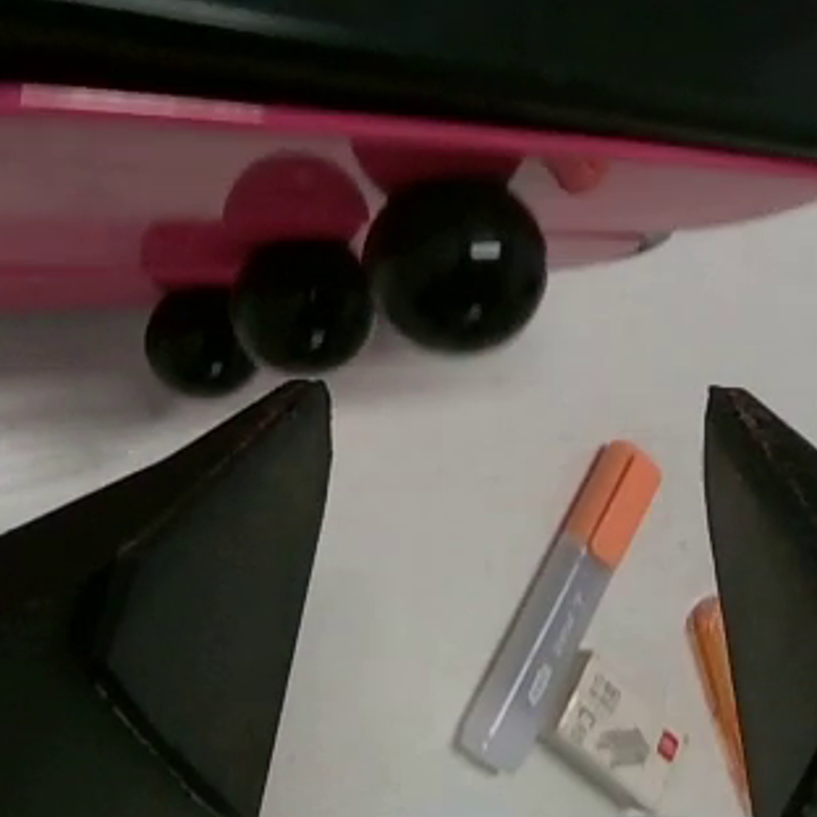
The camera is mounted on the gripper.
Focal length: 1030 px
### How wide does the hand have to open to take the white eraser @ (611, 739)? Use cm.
The white eraser @ (611, 739): about 3.0 cm.

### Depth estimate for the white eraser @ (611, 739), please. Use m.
Roughly 0.339 m from the viewpoint.

